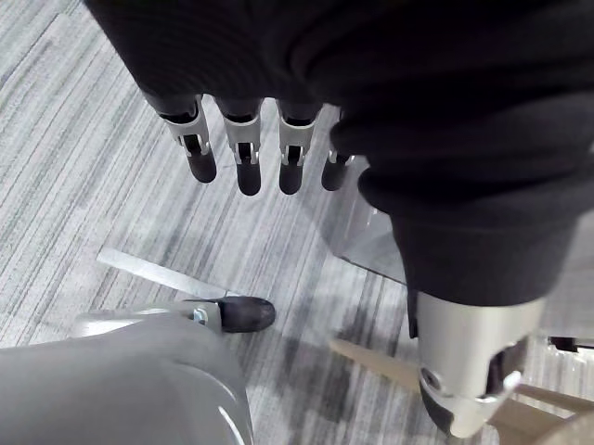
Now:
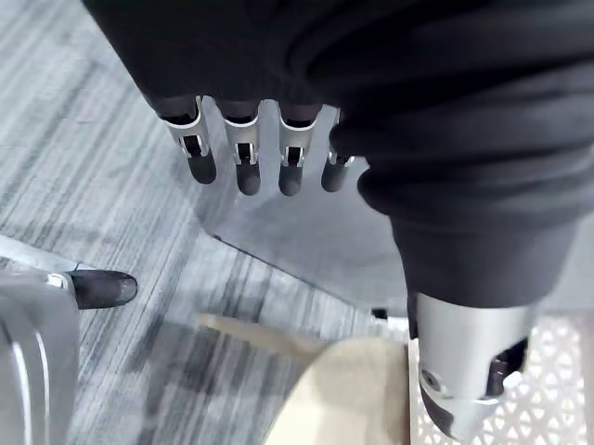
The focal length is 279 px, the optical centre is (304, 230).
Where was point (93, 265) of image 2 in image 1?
[237, 292]
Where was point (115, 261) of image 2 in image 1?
[255, 288]
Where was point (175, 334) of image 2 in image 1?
[311, 360]
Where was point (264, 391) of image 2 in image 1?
[407, 431]
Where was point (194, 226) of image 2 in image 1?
[321, 249]
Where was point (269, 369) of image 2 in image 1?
[410, 406]
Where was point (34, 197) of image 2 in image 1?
[193, 235]
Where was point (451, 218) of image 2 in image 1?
on the gripper
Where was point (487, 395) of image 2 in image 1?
on the gripper
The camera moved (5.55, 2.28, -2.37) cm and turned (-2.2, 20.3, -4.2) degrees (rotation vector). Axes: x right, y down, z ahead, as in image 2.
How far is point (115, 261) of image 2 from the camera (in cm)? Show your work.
In image 1: (255, 288)
Lens distortion: small
With the camera's turn undone = (255, 288) rotated by (2.2, -20.3, 4.2) degrees = (138, 276)
Shift in x = 138 - 115 = 23 px
Pixels from centre = 138 - 304 = -166 px
Depth = (focal length * move right - pixels from centre * move ahead) / shift = (279 * 5.55 - (-166) * (-2.37)) / 23 = (1548.45 - 393.42) / 23 = 1155.03 / 23 = 50.2 cm
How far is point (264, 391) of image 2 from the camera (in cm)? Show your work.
In image 1: (407, 431)
Lens distortion: small
With the camera's turn undone = (407, 431) rotated by (2.2, -20.3, 4.2) degrees = (289, 408)
Shift in x = 289 - 264 = 25 px
Pixels from centre = 289 - 304 = -15 px
Depth = (focal length * move right - pixels from centre * move ahead) / shift = (279 * 5.55 - (-15) * (-2.37)) / 25 = (1548.45 - 35.55) / 25 = 1512.9 / 25 = 60.5 cm
